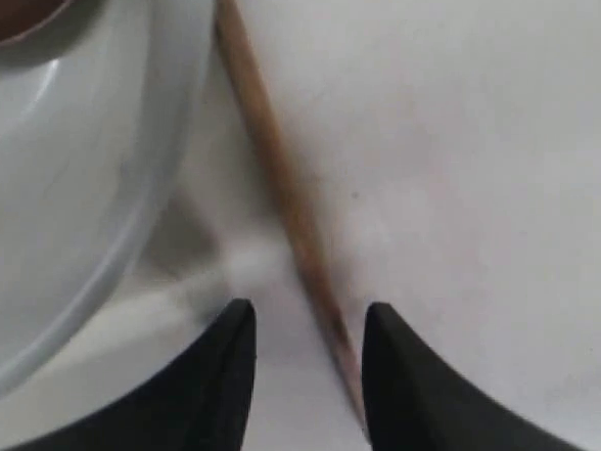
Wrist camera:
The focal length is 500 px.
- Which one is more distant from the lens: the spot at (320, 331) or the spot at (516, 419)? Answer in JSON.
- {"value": "spot at (320, 331)"}
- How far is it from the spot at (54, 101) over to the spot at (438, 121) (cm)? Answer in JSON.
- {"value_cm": 8.2}
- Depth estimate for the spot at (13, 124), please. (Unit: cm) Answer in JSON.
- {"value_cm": 10.5}
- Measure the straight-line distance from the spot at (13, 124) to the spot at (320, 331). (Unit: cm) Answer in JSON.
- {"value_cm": 8.4}
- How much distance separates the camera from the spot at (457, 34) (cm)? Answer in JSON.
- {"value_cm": 10.6}
